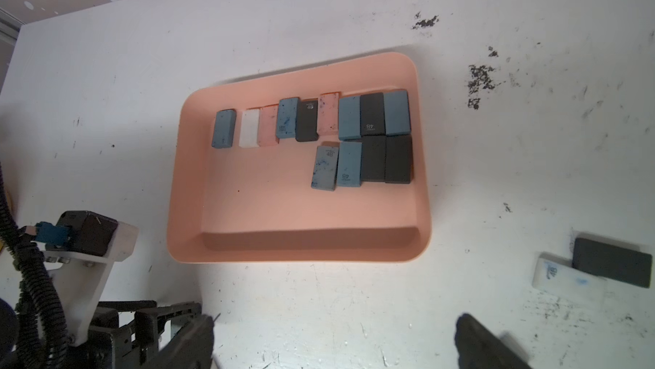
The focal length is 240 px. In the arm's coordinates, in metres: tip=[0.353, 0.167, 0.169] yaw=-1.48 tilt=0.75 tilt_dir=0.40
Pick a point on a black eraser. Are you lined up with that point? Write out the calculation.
Black eraser: at (606, 260)
Where the gripper would land, going straight down: (378, 283)
Error right in the image: about 0.183 m
Error up in the image: about 0.024 m
Image right, in the arm's axes = (cos(yaw), sin(yaw)) = (cos(-1.48), sin(-1.48)) = (0.091, -0.996)
Image up, in the arm's axes = (-sin(yaw), cos(yaw)) = (0.996, 0.091)
Move = error right * image right + error up * image up = 0.183 * (0.091, -0.996) + 0.024 * (0.996, 0.091) = (0.041, -0.180) m
Goal = tip + move = (0.353, 0.167) + (0.041, -0.180) = (0.394, -0.013) m
Length of the move = sqrt(0.041^2 + (-0.180)^2) = 0.185 m
Lined up (within 0.02 m)? 0.185 >= 0.02, so no
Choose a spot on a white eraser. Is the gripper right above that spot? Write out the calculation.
White eraser: at (560, 280)
Where the gripper would land, going straight down: (378, 283)
Error right in the image: about 0.149 m
Error up in the image: about 0.008 m
Image right, in the arm's axes = (cos(yaw), sin(yaw)) = (cos(-1.48), sin(-1.48)) = (0.091, -0.996)
Image up, in the arm's axes = (-sin(yaw), cos(yaw)) = (0.996, 0.091)
Move = error right * image right + error up * image up = 0.149 * (0.091, -0.996) + 0.008 * (0.996, 0.091) = (0.022, -0.148) m
Goal = tip + move = (0.353, 0.167) + (0.022, -0.148) = (0.375, 0.019) m
Length of the move = sqrt(0.022^2 + (-0.148)^2) = 0.150 m
Lined up (within 0.02 m)? 0.150 >= 0.02, so no
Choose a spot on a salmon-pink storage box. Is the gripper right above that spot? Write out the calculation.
Salmon-pink storage box: at (248, 212)
Where the gripper would land, going straight down: (378, 283)
Error right in the image: about -0.148 m
Error up in the image: about 0.070 m
Image right, in the arm's axes = (cos(yaw), sin(yaw)) = (cos(-1.48), sin(-1.48)) = (0.091, -0.996)
Image up, in the arm's axes = (-sin(yaw), cos(yaw)) = (0.996, 0.091)
Move = error right * image right + error up * image up = -0.148 * (0.091, -0.996) + 0.070 * (0.996, 0.091) = (0.056, 0.154) m
Goal = tip + move = (0.353, 0.167) + (0.056, 0.154) = (0.409, 0.321) m
Length of the move = sqrt(0.056^2 + 0.154^2) = 0.164 m
Lined up (within 0.02 m)? 0.164 >= 0.02, so no
